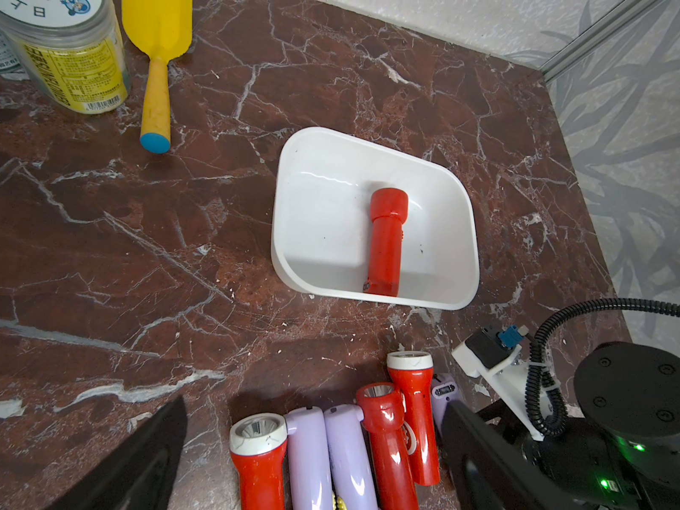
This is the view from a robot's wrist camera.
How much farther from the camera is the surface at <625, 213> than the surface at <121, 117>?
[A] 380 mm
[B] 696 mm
A
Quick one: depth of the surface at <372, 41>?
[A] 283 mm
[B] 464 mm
B
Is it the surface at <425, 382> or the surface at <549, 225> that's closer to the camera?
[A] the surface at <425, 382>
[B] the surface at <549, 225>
A
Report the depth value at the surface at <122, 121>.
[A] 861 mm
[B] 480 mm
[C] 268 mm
C
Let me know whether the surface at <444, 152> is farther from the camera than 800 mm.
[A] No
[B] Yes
A
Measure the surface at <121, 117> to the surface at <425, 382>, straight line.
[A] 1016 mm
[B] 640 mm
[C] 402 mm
C
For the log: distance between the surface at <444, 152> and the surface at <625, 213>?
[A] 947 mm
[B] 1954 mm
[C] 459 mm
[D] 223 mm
C
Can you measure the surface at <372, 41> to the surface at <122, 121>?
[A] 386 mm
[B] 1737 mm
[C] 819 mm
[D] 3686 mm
A
